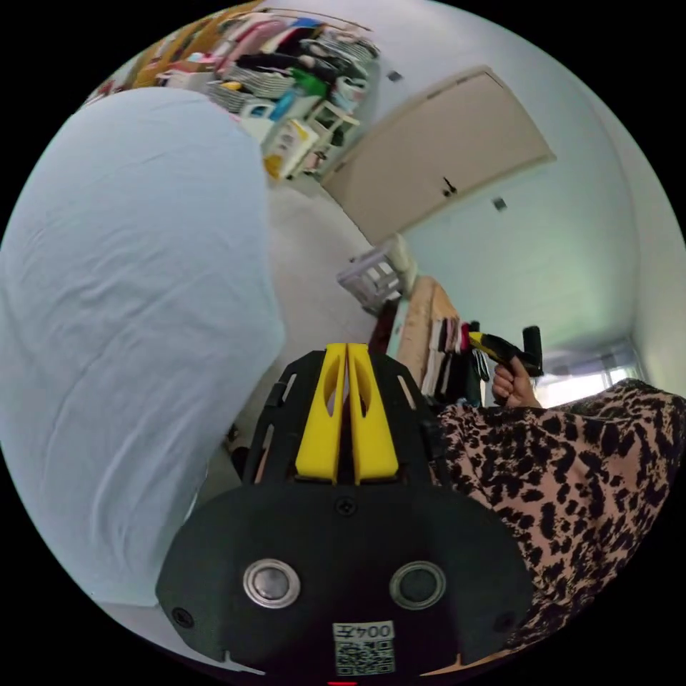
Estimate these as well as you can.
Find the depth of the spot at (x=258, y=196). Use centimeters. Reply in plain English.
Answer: Looking through the camera, the spot at (x=258, y=196) is about 23.8 centimeters away.
